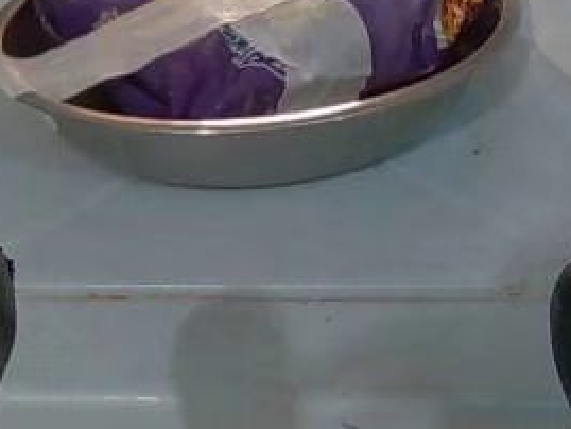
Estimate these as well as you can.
From the camera, how far is the purple packet at column 245, row 54? Report lengths in centimetres. Leave out the unit.
Answer: 24.8
how far away is the point at column 461, row 162 from the camera in this shot
Report lengths in centimetres. Leave out the unit.
Answer: 24.3
Which one is less deep in the scene, the point at column 262, row 277 or the point at column 35, row 79?
Answer: point at column 262, row 277
Estimate the real-world distance between the purple packet at column 245, row 54 and the point at column 238, row 194. Report lengths in centimetres. Leave out the unit.
Answer: 4.1
Work out how far the point at column 285, row 141 is from the point at column 468, row 117. Report lengths in centimetres. Leave out the unit.
Answer: 6.8
I'd like the distance from the camera to the point at column 238, row 194. Report lengths in centimetres. Leave out the unit.
Answer: 23.8
Report the point-to-point distance between the point at column 35, row 79 and the point at column 160, row 353. Report lengths in centimetres. Leave out the unit.
Answer: 9.8
Tell me the distance between the point at column 461, row 162 and the point at column 262, row 277. Report lengths in centimetres. Leave out the unit.
Answer: 7.0
